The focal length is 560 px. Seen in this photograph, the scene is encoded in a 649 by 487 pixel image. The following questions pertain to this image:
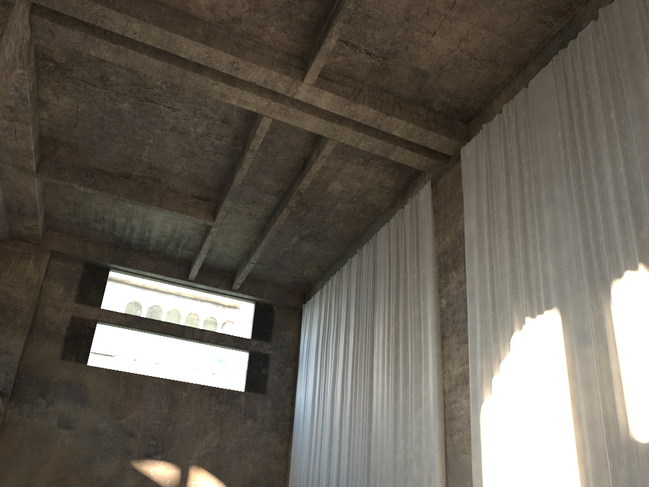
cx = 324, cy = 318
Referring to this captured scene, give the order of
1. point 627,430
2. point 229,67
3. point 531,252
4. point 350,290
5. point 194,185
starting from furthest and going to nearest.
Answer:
point 350,290 → point 194,185 → point 229,67 → point 531,252 → point 627,430

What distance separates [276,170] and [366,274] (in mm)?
3408

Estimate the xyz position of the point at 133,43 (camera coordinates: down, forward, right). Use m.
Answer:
(-4.79, 9.69, -3.33)

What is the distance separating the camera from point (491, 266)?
30.9 feet

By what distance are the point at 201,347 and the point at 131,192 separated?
32.5 metres

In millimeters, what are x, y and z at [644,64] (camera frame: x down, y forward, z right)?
(-3337, 7307, 4195)

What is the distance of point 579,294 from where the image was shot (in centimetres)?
749

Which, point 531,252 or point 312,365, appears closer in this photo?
point 531,252

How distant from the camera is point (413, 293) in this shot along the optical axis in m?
11.7

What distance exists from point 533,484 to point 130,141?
35.5 feet

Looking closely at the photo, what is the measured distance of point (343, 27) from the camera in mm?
8949

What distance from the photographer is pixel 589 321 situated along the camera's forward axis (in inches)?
287

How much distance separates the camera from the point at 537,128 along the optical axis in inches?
357

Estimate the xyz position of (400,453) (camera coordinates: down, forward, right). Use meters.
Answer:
(2.59, 10.77, 1.48)

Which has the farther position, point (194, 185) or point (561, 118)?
point (194, 185)

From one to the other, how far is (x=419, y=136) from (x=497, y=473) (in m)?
6.64

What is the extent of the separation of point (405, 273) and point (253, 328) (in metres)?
7.51

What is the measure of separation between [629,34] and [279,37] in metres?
5.55

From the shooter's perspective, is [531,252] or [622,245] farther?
[531,252]

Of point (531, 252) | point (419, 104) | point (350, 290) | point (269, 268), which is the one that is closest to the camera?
point (531, 252)

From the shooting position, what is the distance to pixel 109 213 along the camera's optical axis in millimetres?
15444

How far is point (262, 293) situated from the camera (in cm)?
1861

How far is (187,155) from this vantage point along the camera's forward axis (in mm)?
12954
